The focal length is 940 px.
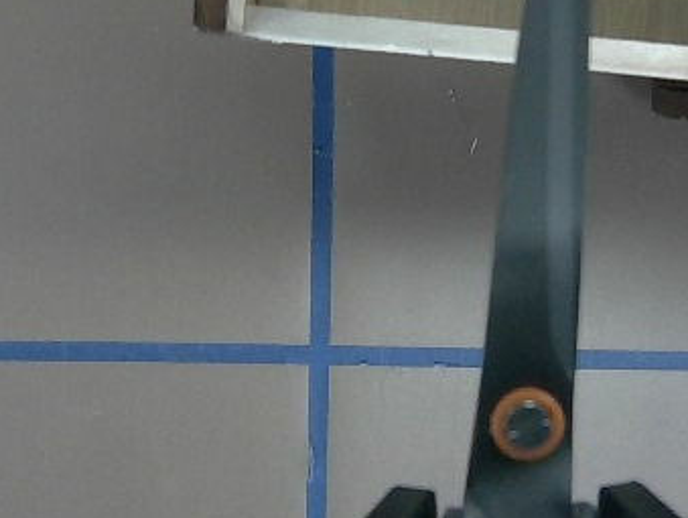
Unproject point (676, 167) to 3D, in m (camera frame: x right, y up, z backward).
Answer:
(0.164, 0.045, -0.448)

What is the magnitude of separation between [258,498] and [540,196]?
0.38 metres

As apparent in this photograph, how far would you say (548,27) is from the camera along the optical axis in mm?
131

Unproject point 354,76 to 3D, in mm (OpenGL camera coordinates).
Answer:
(5, 87, -445)

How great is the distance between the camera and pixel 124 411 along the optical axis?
48.3cm

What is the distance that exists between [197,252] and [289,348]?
65mm

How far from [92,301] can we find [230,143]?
0.335ft

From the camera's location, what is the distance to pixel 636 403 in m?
0.47

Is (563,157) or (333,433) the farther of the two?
(333,433)

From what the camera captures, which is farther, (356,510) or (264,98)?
(356,510)

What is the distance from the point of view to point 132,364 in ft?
1.57

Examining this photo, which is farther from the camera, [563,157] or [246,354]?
[246,354]

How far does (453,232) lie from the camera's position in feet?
1.50

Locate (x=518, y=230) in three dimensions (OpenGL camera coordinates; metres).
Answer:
(0.026, 0.004, -0.137)

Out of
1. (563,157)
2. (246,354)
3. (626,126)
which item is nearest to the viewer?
(563,157)

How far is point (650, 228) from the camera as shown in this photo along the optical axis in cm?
45.5

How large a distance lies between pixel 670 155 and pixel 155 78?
9.90 inches

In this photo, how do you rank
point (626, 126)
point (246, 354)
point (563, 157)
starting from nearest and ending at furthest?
point (563, 157) → point (626, 126) → point (246, 354)

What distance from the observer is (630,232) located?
456 millimetres

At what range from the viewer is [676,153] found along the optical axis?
0.45m

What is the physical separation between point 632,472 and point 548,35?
1.298 feet

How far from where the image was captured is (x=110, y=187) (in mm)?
460

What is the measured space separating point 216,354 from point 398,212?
11.4cm
